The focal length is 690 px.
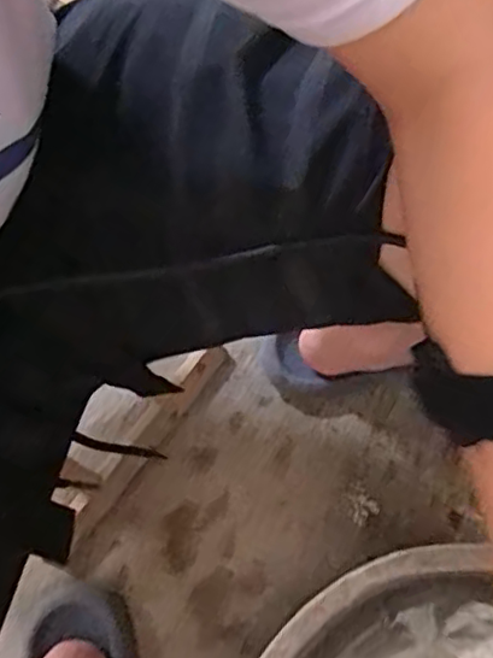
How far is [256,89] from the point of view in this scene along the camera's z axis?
28.9 cm

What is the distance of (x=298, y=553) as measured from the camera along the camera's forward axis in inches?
26.63

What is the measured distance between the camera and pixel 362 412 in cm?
69.8

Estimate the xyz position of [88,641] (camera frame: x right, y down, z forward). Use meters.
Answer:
(-0.125, 0.258, 0.666)

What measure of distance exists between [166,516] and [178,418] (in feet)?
0.294

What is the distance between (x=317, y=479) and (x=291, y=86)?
48.5 centimetres

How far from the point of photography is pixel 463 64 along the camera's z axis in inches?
6.47

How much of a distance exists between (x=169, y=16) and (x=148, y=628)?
1.801 feet

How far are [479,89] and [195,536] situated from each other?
0.594 meters

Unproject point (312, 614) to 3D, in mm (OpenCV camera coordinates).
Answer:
(55, 204, 543)

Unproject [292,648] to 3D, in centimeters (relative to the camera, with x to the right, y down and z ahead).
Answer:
(4.0, 22.8, 54.7)

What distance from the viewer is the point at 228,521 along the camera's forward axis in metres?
0.696

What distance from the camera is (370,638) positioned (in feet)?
2.048

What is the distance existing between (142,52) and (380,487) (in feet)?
1.601

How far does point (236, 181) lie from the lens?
0.308m

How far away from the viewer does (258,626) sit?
66.0cm

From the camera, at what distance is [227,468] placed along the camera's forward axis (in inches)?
27.98
